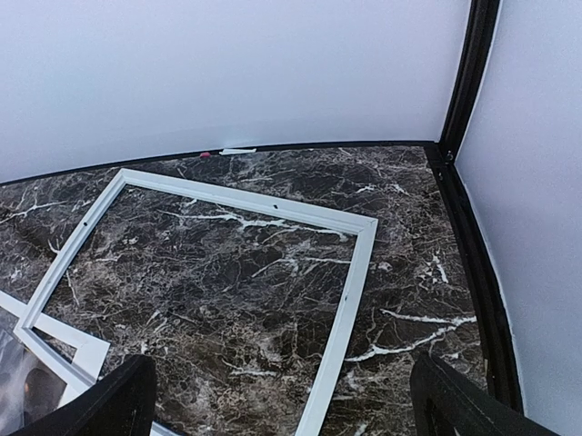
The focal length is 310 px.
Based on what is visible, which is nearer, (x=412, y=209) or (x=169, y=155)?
(x=412, y=209)

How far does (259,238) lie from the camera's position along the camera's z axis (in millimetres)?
400

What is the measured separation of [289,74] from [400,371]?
41.2 cm

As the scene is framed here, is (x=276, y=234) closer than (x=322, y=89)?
Yes

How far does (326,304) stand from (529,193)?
0.286m

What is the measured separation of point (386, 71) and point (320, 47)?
106mm

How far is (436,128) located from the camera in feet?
1.590

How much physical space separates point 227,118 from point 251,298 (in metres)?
0.296

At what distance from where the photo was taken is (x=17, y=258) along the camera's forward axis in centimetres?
42.5

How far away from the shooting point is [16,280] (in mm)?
396

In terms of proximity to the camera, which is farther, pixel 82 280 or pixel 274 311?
pixel 82 280

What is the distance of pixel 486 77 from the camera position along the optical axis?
1.203 feet

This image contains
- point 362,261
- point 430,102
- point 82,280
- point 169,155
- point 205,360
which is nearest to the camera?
point 205,360

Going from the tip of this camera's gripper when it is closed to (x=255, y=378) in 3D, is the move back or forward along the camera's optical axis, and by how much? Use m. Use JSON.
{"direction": "forward", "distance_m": 0.201}

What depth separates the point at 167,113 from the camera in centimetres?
47.7

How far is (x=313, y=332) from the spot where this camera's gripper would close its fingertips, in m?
0.238

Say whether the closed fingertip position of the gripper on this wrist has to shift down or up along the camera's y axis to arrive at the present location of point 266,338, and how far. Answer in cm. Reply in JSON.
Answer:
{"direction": "down", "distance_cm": 7.8}

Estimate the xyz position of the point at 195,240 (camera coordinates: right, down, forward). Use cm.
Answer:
(-11.7, 2.9, 40.9)

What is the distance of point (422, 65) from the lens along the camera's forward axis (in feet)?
1.298

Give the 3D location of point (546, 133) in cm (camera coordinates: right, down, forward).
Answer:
(29.8, -9.6, 25.5)

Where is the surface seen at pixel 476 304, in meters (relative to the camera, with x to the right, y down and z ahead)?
(0.238, 0.106, 0.324)

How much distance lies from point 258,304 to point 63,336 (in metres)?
0.282

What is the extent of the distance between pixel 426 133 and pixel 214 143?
1.232 ft

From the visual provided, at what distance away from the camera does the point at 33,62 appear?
370 millimetres

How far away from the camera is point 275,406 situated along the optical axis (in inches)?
10.82

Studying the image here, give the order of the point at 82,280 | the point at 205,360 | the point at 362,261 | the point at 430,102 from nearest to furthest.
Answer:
the point at 205,360 < the point at 362,261 < the point at 82,280 < the point at 430,102

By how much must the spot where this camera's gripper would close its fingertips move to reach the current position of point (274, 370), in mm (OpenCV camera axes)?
(-9, 106, 205)
